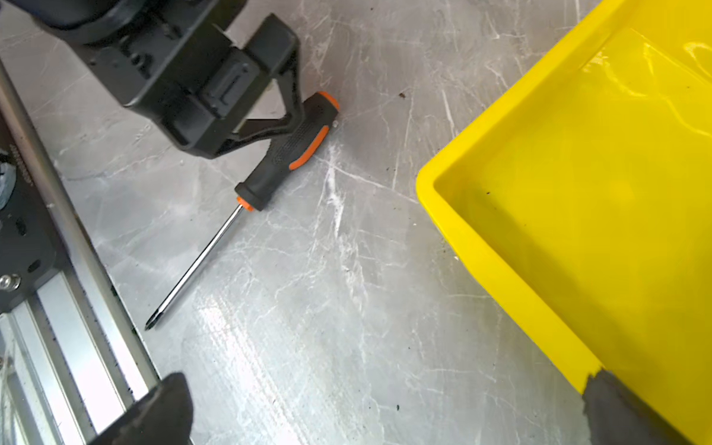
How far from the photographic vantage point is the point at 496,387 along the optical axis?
256mm

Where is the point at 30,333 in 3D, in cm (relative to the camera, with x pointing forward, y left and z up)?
(31.9, 23.0, -7.0)

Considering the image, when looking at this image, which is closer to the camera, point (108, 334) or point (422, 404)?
point (422, 404)

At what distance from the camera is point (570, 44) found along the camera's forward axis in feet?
0.718

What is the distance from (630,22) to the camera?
280 mm

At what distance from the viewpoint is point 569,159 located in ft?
0.898

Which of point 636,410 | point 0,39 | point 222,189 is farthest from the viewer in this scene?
point 0,39

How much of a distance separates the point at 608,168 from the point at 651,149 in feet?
0.112

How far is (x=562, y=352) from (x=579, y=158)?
14.8 cm

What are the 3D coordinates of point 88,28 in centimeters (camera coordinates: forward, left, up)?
(15.9, 10.6, 7.3)

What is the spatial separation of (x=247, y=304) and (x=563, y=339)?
0.663 feet

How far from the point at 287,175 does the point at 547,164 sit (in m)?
0.192

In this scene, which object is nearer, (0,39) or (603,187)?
(603,187)

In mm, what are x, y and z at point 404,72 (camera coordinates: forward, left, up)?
(315, -40, 117)

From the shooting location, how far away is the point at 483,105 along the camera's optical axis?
0.975 ft

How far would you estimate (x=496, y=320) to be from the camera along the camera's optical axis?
0.866 feet

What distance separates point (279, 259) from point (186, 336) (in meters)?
0.078

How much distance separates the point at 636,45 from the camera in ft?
0.922

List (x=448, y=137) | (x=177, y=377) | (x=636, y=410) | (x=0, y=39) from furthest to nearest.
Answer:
(x=0, y=39), (x=448, y=137), (x=177, y=377), (x=636, y=410)

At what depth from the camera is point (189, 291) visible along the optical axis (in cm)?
30.5

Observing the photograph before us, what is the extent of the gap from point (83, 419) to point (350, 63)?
30.1 cm

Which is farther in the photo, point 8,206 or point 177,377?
point 8,206

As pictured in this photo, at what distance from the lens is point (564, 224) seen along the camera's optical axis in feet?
0.873
